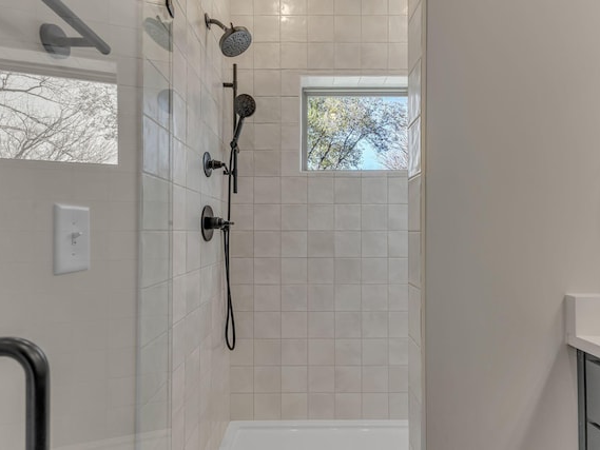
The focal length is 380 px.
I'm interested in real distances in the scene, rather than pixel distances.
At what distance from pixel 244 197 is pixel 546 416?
1.85 meters

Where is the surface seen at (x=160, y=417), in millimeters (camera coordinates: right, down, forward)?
(-426, 591, 1186)

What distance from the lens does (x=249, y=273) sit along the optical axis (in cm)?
237

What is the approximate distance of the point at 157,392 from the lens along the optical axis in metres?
1.16

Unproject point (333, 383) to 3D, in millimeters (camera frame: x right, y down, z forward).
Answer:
(208, 972, 2358)

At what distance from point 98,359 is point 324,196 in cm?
168

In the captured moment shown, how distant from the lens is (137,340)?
105cm

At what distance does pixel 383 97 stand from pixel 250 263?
55.8 inches

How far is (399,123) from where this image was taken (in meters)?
2.57

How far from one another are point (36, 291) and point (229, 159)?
1.70m

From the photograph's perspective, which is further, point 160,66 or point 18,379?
point 160,66

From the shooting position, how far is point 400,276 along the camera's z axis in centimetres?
236

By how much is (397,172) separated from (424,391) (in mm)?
1619

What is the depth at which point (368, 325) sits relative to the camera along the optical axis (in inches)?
92.8

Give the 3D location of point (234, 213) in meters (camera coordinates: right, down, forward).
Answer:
(-0.40, -0.07, 2.37)

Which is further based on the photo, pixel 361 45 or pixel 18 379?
pixel 361 45

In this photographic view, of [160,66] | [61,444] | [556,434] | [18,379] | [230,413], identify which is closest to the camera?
[18,379]

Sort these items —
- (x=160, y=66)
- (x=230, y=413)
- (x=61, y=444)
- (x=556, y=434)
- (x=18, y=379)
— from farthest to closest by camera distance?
(x=230, y=413) > (x=160, y=66) > (x=556, y=434) > (x=61, y=444) > (x=18, y=379)

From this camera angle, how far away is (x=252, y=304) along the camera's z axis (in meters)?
2.37

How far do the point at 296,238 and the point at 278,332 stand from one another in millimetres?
588

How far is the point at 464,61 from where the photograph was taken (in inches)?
36.8

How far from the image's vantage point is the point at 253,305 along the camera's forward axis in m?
2.37

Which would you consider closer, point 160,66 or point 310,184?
point 160,66
